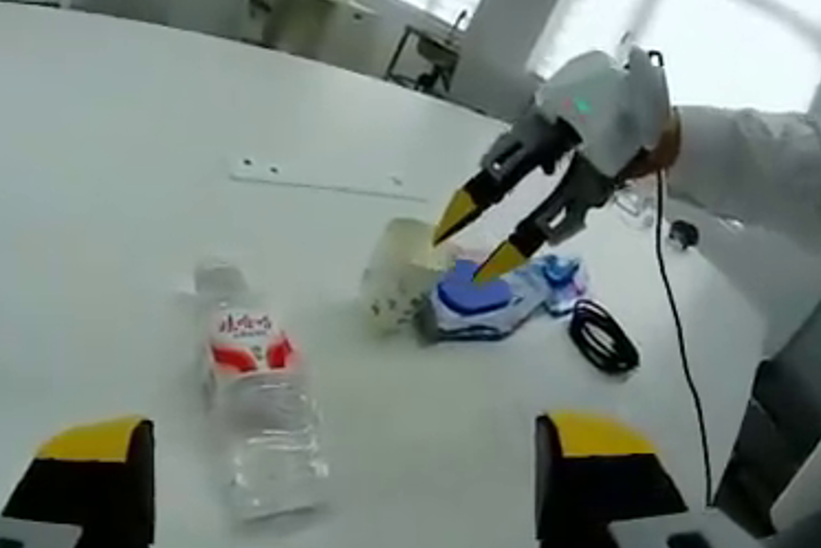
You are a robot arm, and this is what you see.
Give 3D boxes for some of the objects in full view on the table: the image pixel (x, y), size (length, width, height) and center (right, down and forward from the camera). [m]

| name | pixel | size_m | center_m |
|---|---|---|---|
| clear plastic bottle | [267, 419] | [0.164, 0.051, 0.057] | [-0.098, 0.064, 0.257] |

